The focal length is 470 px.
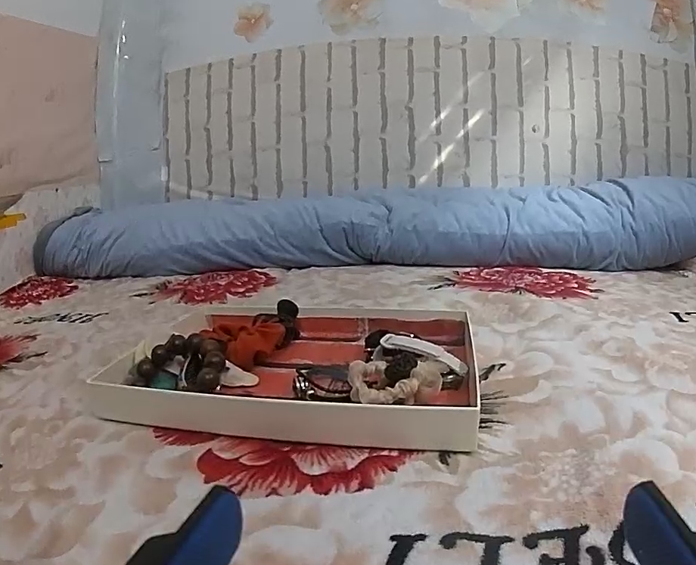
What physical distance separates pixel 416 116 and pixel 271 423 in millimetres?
1189

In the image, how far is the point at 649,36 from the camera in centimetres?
110.9

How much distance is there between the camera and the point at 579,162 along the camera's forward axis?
1.251 metres

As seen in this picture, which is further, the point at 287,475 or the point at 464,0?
the point at 464,0

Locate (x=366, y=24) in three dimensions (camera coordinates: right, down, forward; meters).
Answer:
(0.024, -0.801, 1.289)

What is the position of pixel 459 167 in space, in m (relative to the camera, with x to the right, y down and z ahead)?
(0.318, -0.346, 1.329)

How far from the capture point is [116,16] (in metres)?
1.355

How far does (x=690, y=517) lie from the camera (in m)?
0.181

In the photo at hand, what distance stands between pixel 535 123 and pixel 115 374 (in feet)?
4.188

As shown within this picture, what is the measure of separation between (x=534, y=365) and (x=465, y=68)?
3.681ft

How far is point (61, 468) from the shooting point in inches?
11.48

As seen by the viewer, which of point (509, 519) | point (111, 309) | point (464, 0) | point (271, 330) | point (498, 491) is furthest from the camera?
point (464, 0)

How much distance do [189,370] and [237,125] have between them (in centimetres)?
120.7

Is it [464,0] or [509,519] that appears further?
[464,0]

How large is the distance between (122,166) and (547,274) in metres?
1.427

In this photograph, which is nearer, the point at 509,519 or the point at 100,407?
the point at 509,519

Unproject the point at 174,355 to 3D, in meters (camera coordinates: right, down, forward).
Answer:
(-0.164, 0.062, 0.411)

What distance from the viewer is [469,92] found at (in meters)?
1.277

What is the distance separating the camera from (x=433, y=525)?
226 mm

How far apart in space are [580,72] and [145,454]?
143.9 centimetres

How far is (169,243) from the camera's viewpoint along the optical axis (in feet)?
3.454

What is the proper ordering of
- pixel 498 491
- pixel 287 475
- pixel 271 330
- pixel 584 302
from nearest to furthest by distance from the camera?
1. pixel 498 491
2. pixel 287 475
3. pixel 271 330
4. pixel 584 302

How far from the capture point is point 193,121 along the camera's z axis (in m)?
1.449
